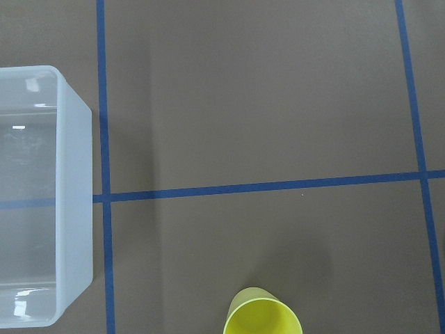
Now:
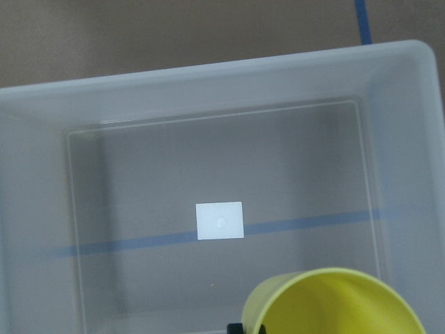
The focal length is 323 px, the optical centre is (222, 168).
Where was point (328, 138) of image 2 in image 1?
hidden
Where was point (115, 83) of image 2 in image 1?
out of view
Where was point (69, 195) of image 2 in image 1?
out of view
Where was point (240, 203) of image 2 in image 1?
out of view
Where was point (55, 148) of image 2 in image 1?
out of view
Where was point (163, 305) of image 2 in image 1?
out of view
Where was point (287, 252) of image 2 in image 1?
[17, 225]
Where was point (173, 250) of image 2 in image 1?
out of view
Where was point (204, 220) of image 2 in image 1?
out of view
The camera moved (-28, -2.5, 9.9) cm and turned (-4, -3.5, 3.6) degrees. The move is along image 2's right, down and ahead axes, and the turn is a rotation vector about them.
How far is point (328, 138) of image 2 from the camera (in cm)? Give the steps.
Same point in image 1: hidden, so can't triangulate
Depth ≈ 31.0 cm
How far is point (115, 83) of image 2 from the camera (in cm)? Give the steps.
Same point in image 1: out of view, so can't triangulate
Depth ≈ 22.8 cm
